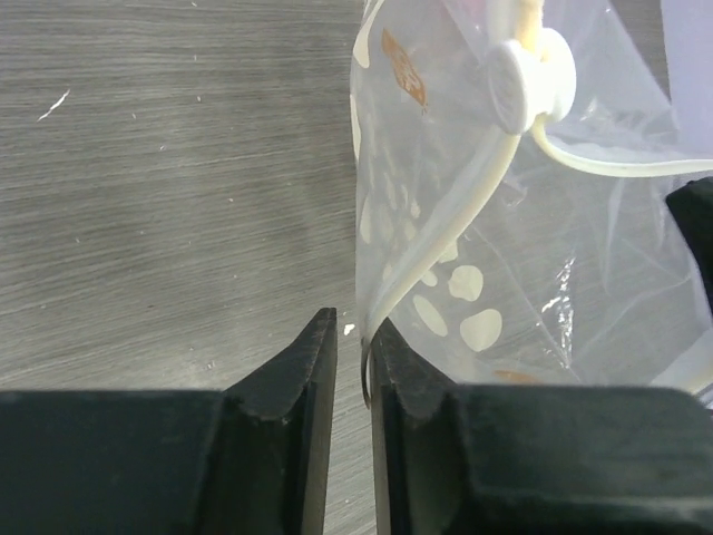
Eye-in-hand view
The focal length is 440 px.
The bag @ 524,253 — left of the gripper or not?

No

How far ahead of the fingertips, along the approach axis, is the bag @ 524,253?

8.1 inches

